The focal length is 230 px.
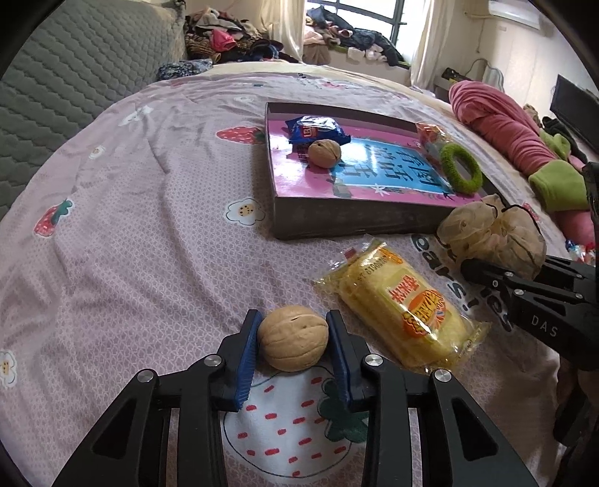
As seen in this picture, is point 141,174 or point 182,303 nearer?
point 182,303

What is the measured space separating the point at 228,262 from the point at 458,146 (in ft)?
1.053

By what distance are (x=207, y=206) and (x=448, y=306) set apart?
7.12 inches

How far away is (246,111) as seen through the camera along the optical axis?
1.009ft

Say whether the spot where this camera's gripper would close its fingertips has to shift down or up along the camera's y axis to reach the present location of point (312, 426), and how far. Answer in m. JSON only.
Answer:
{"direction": "down", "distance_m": 0.042}

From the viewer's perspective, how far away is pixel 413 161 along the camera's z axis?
0.271 metres

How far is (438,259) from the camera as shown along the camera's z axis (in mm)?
169

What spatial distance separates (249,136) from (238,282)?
0.212m

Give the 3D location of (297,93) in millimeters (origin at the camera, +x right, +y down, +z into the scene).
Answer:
(4, -335, 389)

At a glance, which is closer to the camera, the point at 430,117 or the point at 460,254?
the point at 460,254

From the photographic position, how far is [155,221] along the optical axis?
0.151 metres

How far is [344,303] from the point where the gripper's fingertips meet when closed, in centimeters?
3.0

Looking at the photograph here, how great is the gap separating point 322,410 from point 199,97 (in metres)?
0.522

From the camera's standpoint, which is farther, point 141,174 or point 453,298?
point 141,174

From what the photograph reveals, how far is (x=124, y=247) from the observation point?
0.429ft

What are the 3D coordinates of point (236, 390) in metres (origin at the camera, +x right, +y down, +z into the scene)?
(-0.020, 0.045, 0.067)

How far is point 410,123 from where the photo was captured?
12.30 inches

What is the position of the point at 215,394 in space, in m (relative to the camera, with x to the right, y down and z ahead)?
(-0.027, 0.046, 0.064)

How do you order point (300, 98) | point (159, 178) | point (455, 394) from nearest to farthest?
point (455, 394), point (159, 178), point (300, 98)

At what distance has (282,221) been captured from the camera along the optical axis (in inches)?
6.17

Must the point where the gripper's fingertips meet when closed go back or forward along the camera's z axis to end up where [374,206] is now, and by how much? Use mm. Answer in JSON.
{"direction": "forward", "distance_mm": 25}

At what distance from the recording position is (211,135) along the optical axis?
25.0 cm

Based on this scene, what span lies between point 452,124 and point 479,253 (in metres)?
0.627

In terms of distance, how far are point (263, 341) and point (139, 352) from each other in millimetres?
67

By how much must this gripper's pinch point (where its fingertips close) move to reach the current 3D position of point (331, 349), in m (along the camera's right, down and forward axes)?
(0.017, 0.007, -0.032)

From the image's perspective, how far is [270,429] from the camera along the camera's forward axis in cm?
8.1

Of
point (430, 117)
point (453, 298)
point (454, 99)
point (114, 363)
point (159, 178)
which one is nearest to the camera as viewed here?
point (114, 363)
